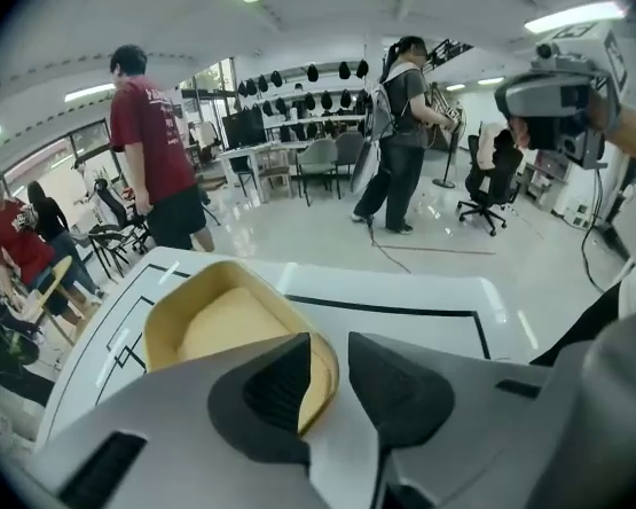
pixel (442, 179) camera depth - 100 in
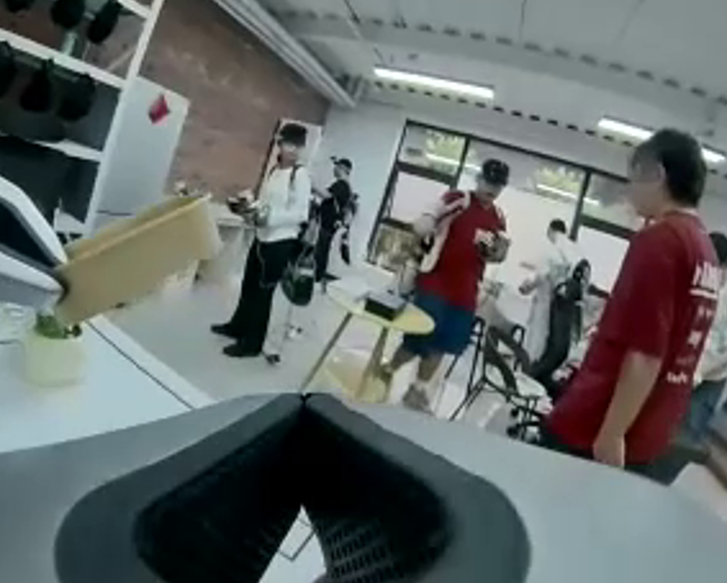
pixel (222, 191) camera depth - 154 in
